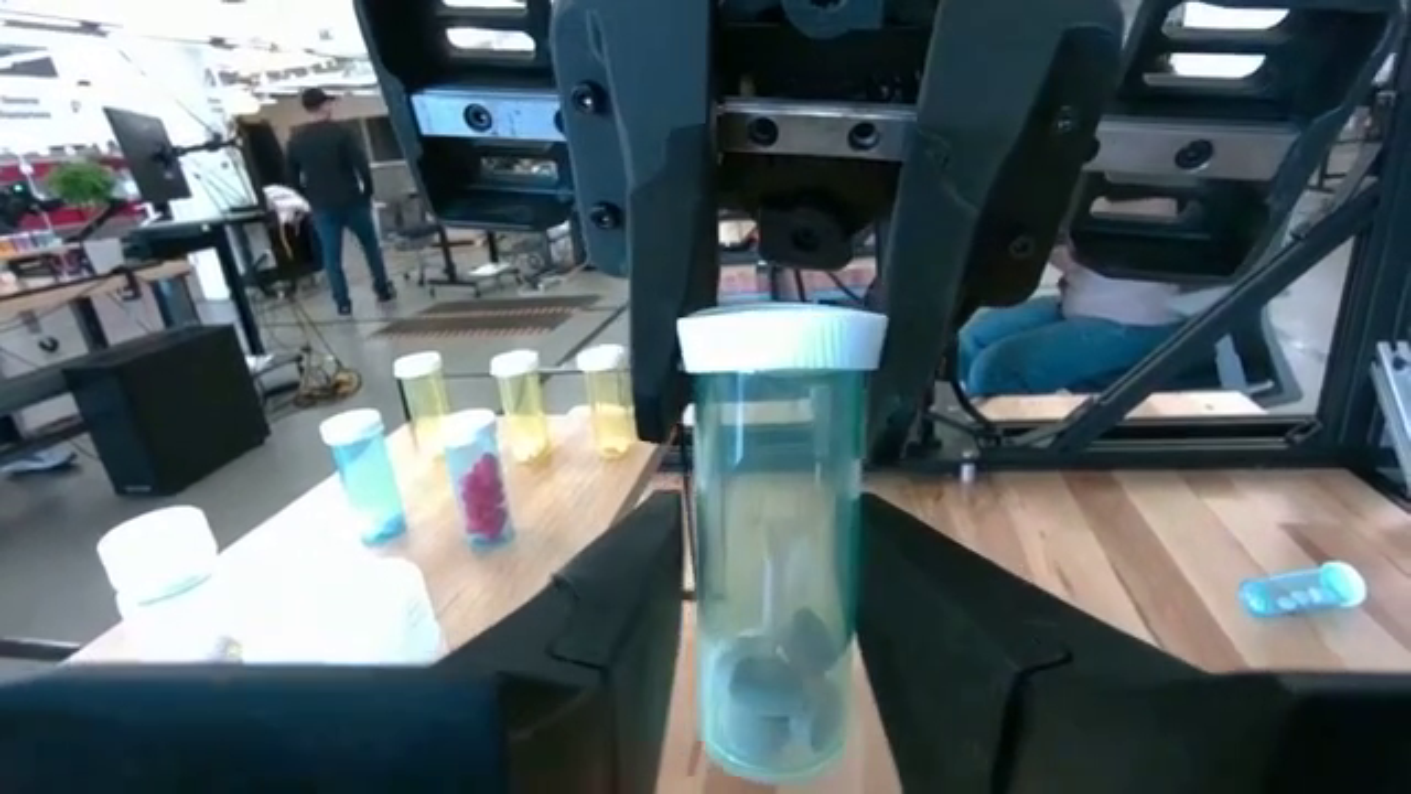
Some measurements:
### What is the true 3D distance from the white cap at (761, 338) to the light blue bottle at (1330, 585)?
around 528 millimetres

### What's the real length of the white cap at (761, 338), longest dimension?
around 28 millimetres

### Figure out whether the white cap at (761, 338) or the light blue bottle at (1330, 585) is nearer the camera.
the white cap

